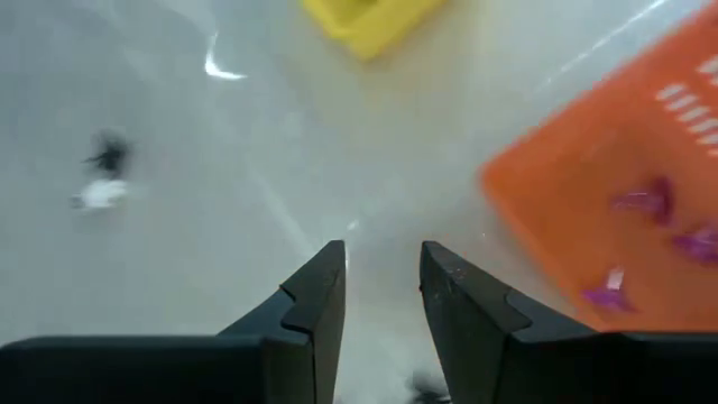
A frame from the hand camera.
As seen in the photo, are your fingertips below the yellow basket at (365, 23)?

yes

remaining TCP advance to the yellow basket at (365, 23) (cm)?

8.1 centimetres

